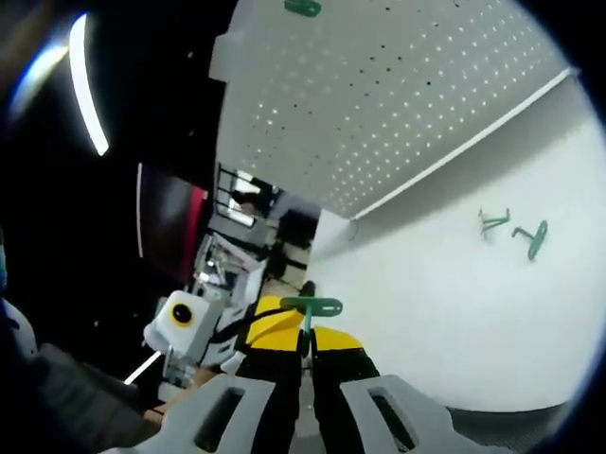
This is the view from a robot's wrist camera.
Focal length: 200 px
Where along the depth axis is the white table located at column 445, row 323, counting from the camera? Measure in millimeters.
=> 185 millimeters
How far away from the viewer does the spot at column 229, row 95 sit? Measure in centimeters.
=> 25.6 centimeters
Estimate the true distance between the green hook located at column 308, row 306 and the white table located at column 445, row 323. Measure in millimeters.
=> 187 millimeters
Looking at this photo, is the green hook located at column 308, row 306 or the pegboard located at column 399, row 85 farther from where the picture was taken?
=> The pegboard
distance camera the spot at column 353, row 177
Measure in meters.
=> 0.377 meters
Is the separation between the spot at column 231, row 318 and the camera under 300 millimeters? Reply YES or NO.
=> YES
